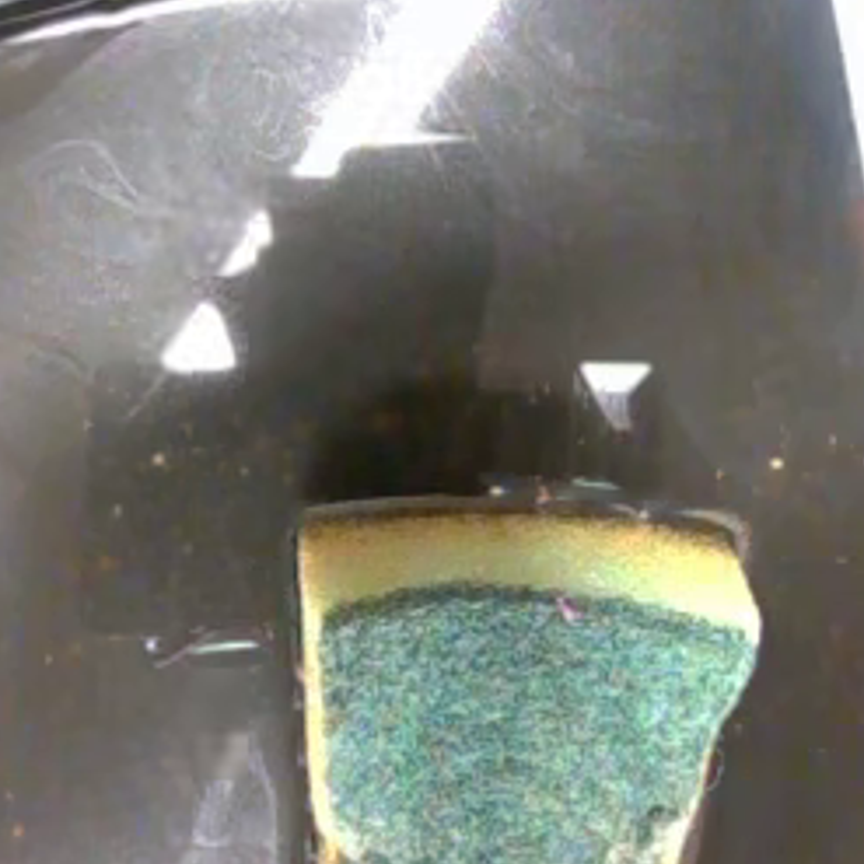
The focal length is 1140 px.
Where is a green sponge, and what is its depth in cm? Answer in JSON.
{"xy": [526, 638], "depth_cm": 12.5}
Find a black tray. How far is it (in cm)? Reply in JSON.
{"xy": [29, 222], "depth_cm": 15.1}
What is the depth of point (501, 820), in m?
0.127
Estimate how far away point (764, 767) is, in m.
0.157
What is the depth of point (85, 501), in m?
0.155
